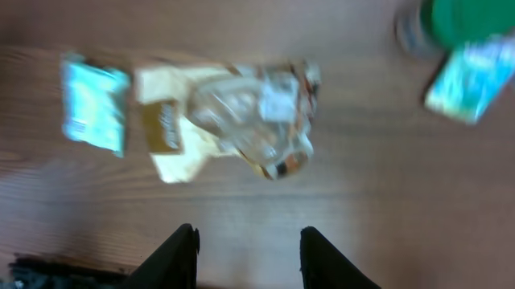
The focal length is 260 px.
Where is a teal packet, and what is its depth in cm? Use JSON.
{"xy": [476, 75], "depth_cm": 26.1}
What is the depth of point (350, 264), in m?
0.066
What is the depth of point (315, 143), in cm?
33.3
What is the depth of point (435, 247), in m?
0.346
